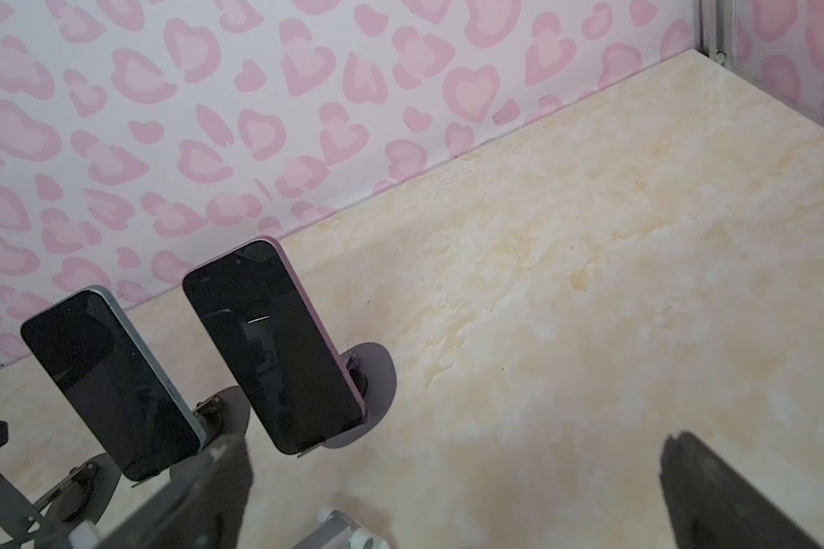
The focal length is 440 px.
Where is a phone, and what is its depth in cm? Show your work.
Pixel: (81, 337)
Opposite edges: (57, 303), (169, 466)
Size in the image = √((169 - 57)² + (466 - 303)²) = 198 px
Physical size ≈ 14.5 cm
Depth = focal length × physical size / size in the image = 440 × 14.5 / 198 = 32.2 cm
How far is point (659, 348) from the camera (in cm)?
30.0
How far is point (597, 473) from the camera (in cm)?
26.4
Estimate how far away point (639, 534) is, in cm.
23.7
